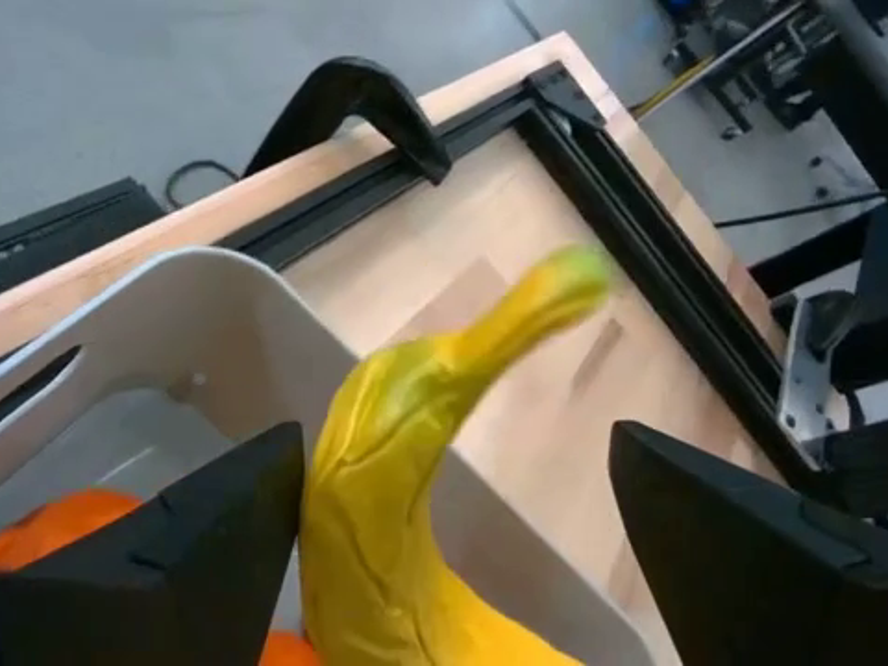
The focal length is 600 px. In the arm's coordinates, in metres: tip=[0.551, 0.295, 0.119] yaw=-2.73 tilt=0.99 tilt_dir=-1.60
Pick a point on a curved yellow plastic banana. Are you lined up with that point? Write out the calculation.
Curved yellow plastic banana: pixel (394, 611)
Where the gripper would land if lowered straight down: (231, 548)
Gap right in the picture: about -0.009 m (measured in the arm's xy plane; from this camera angle, the point appears right of the landing spot)
Gap up in the picture: about -0.029 m
Picture right, in the arm's axes = (cos(yaw), sin(yaw)) = (cos(-2.73), sin(-2.73)) = (-0.916, -0.400)
Picture up, in the arm's axes = (-sin(yaw), cos(yaw)) = (0.400, -0.916)
Move = gap right * picture right + gap up * picture up = -0.009 * (-0.916, -0.400) + (-0.029) * (0.400, -0.916) = (-0.003, 0.030) m
Goal = tip + move = (0.551, 0.295) + (-0.003, 0.030) = (0.548, 0.325) m
Length of the move = sqrt((-0.003)^2 + 0.030^2) = 0.030 m
Lined up (within 0.02 m)? 0.030 >= 0.02, so no
